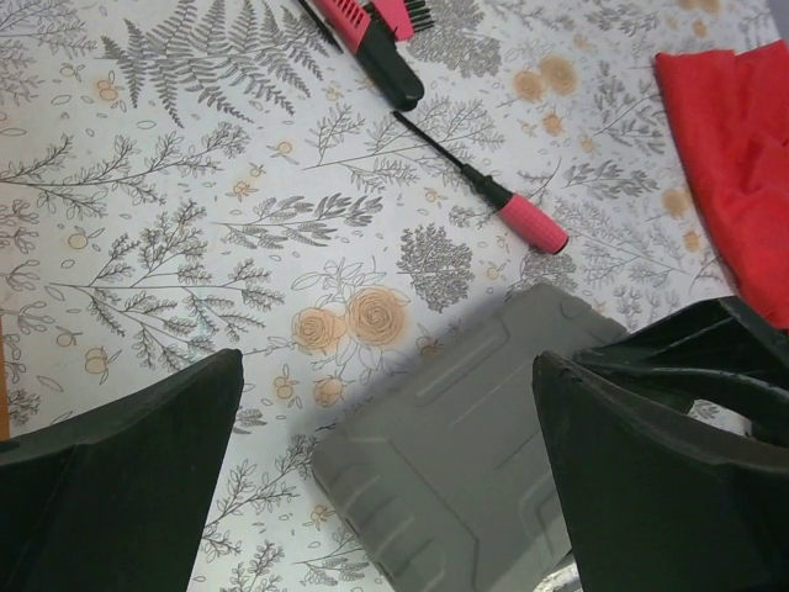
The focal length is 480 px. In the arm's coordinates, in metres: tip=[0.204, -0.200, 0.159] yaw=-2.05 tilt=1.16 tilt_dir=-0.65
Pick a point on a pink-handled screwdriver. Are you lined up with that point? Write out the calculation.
Pink-handled screwdriver: pixel (522, 216)
Going straight down, the gripper lands at: (295, 391)
Error right in the picture ≈ 0.155 m
Error up in the picture ≈ 0.130 m
Picture right, in the arm's axes = (cos(yaw), sin(yaw)) = (cos(-2.05), sin(-2.05)) = (-0.461, -0.887)
Picture up, in the arm's axes = (-sin(yaw), cos(yaw)) = (0.887, -0.461)
Move = error right × picture right + error up × picture up = 0.155 × (-0.461, -0.887) + 0.130 × (0.887, -0.461) = (0.044, -0.197) m
Target = tip + move = (0.204, -0.200) + (0.044, -0.197) = (0.248, -0.397) m
Distance to move = √(0.044² + (-0.197)²) = 0.202 m
Lined up (within 0.02 m)? 0.202 ≥ 0.02, so no
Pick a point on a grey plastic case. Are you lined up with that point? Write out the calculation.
Grey plastic case: pixel (437, 471)
Going straight down, the gripper lands at: (295, 391)
Error right in the picture ≈ 0.066 m
Error up in the picture ≈ -0.042 m
Picture right, in the arm's axes = (cos(yaw), sin(yaw)) = (cos(-2.05), sin(-2.05)) = (-0.461, -0.887)
Picture up, in the arm's axes = (-sin(yaw), cos(yaw)) = (0.887, -0.461)
Move = error right × picture right + error up × picture up = 0.066 × (-0.461, -0.887) + (-0.042) × (0.887, -0.461) = (-0.068, -0.039) m
Target = tip + move = (0.204, -0.200) + (-0.068, -0.039) = (0.136, -0.239) m
Distance to move = √((-0.068)² + (-0.039)²) = 0.078 m
Lined up (within 0.02 m)? 0.078 ≥ 0.02, so no
